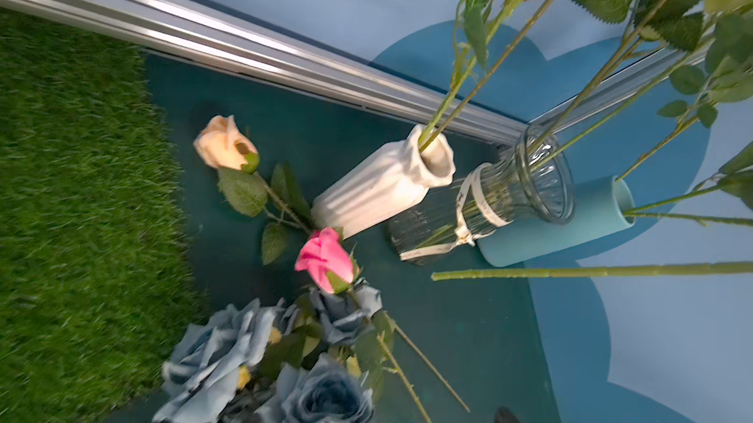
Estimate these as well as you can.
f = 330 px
Input: Quick one: is the pink bud at (326, 257) under 6 centimeters wide?
a) Yes
b) No
Output: a
Input: I'm curious how long the pink bud at (326, 257) is.
a) 5 centimeters
b) 2 centimeters
c) 4 centimeters
d) 3 centimeters
Output: a
Input: Edge to edge, how wide is the peach bud at (224, 143)?
a) 2 centimeters
b) 4 centimeters
Output: b
